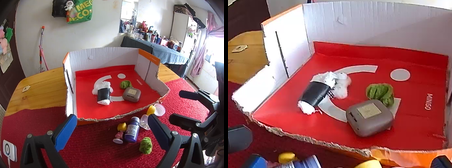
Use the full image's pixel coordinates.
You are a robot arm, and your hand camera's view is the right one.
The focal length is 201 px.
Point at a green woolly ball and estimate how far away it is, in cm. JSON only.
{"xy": [380, 94], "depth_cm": 26.1}
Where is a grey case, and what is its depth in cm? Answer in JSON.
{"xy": [369, 118], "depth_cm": 22.3}
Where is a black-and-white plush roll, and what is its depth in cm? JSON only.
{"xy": [321, 92], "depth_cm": 26.3}
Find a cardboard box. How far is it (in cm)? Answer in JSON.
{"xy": [381, 25], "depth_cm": 31.6}
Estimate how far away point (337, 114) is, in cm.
26.2
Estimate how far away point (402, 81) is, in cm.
30.2
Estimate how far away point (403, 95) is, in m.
0.277
